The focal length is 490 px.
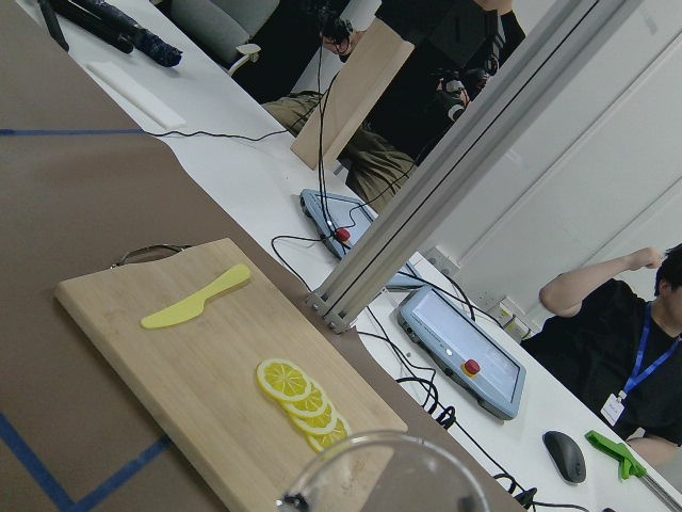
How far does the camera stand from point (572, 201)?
89.20 inches

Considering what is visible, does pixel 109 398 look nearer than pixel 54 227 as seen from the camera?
Yes

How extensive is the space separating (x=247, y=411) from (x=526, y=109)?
404 millimetres

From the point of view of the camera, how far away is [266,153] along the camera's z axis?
4.011ft

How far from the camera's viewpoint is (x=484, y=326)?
119.5 cm

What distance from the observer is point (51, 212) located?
1.710 ft

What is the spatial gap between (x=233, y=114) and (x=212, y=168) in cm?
32.1

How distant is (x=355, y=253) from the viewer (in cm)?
61.4

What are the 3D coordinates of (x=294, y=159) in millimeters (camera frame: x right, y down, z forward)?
(-126, -250, 1299)

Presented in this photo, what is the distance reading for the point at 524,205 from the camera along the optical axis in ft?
7.724

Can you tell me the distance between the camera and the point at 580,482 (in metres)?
0.936

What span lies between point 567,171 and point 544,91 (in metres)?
1.953

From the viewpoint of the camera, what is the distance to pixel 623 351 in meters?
1.487

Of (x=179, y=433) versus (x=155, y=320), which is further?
(x=155, y=320)

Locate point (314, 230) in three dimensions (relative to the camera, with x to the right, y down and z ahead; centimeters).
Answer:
(-5.9, -5.1, 106.7)

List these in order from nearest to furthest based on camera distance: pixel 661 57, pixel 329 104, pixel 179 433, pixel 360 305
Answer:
1. pixel 179 433
2. pixel 360 305
3. pixel 329 104
4. pixel 661 57

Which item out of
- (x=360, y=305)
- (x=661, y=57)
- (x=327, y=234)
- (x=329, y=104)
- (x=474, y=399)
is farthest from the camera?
(x=661, y=57)

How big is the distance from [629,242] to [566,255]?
0.872 ft

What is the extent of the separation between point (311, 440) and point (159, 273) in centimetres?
23.3

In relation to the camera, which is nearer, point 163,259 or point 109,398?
point 109,398

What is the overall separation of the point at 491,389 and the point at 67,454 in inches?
30.78

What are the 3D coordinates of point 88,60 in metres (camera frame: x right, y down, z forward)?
(-0.530, -0.406, 1.030)

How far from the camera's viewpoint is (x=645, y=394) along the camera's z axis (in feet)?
4.860
